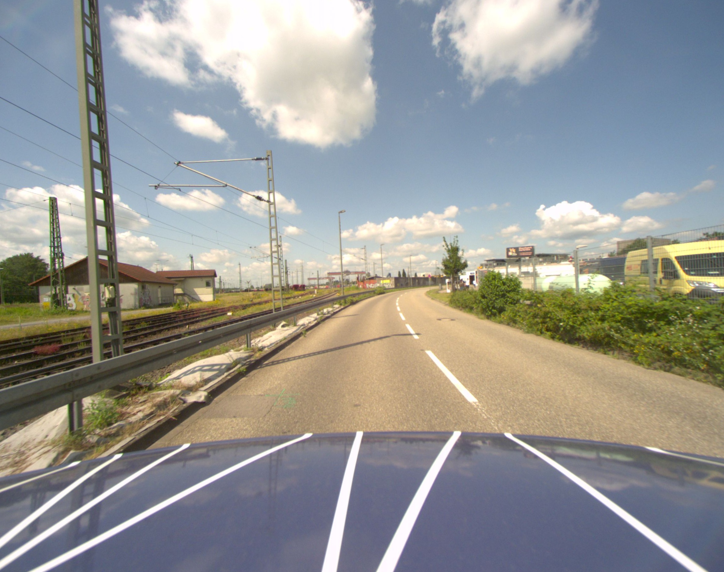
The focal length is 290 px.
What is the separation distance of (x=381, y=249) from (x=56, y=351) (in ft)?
182

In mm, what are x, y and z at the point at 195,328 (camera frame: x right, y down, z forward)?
(-8885, 2253, 15334)

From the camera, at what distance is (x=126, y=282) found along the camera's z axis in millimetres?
34679

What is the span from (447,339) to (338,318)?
734 centimetres

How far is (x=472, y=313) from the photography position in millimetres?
14177

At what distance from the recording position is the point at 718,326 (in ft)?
14.1

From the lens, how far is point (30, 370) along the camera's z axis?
763cm

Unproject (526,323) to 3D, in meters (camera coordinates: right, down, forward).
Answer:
(5.02, 1.14, 8.84)

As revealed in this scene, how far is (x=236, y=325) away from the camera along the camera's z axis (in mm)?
15889

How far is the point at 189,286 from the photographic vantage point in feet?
177

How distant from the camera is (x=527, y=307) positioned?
978 cm

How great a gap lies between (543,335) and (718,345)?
3885 mm

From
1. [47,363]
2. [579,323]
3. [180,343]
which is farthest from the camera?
[180,343]

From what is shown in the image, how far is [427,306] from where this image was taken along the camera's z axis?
2072cm

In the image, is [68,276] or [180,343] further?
[68,276]

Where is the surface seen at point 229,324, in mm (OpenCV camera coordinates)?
(-7230, 2079, 15654)

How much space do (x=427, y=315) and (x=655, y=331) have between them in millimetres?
10296

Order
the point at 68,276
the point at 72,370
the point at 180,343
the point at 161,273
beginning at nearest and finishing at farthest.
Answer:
the point at 72,370 → the point at 180,343 → the point at 68,276 → the point at 161,273

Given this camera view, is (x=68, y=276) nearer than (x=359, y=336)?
No

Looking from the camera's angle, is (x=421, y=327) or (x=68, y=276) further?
(x=68, y=276)

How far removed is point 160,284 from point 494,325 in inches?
1864

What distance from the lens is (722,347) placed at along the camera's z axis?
4.06 m

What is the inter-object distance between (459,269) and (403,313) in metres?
20.1
